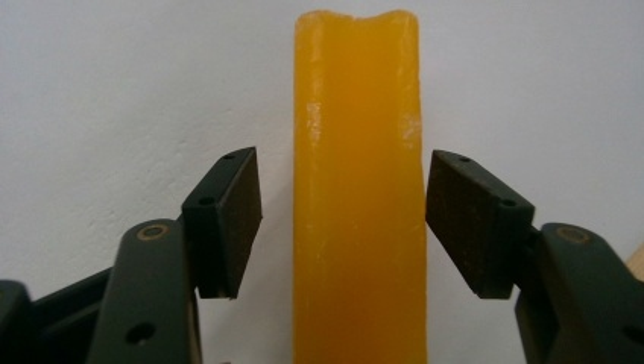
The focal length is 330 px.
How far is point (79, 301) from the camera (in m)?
0.065
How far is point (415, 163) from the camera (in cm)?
7.8
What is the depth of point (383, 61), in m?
0.081
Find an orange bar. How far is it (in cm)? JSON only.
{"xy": [359, 246], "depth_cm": 7.9}
